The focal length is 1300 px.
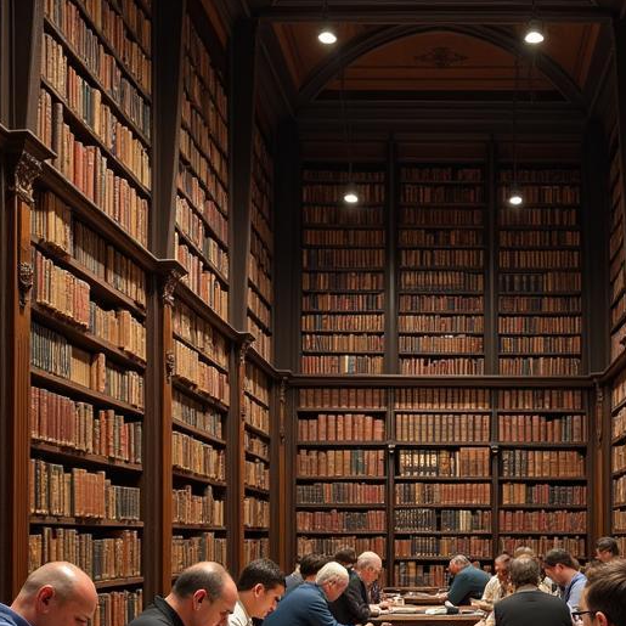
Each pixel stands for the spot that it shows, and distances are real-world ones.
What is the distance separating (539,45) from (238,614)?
8.61m

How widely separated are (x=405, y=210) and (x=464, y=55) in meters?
1.80

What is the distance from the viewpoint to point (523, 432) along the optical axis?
1342 centimetres

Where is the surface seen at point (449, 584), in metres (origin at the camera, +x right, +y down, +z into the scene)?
(1.38, 2.75, 13.06)

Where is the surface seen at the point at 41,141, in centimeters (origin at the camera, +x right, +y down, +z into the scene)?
(-123, -78, 609)

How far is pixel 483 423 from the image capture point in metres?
13.4

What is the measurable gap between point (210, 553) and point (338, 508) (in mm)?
3423

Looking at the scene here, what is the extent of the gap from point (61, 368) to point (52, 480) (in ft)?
1.87

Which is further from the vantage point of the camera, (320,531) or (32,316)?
(320,531)

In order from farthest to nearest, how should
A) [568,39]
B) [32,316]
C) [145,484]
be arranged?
[568,39] > [145,484] > [32,316]

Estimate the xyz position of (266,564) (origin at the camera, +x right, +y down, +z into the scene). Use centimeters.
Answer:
(-21, 112, 581)

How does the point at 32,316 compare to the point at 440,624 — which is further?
the point at 440,624

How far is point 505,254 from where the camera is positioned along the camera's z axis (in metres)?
13.8

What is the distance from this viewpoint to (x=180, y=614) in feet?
13.2

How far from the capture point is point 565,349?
13517mm

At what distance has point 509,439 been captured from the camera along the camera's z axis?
1339 centimetres

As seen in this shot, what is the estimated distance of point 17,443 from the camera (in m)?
5.68

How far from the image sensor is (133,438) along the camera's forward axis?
26.3 feet

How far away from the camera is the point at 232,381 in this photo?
11.1 meters

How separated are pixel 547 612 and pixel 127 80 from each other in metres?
4.08

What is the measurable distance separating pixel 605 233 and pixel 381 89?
279 centimetres

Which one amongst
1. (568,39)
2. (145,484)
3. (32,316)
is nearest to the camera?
(32,316)

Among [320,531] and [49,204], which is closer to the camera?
[49,204]
